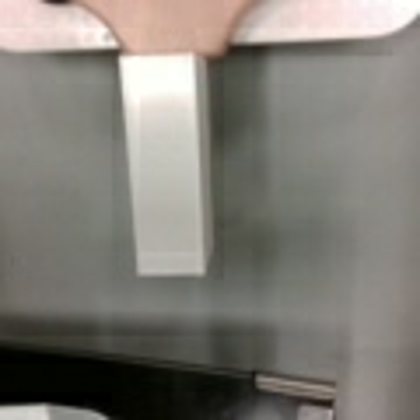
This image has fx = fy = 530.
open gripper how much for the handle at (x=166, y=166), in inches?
0.8 inches
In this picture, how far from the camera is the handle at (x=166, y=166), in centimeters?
14.3 centimeters
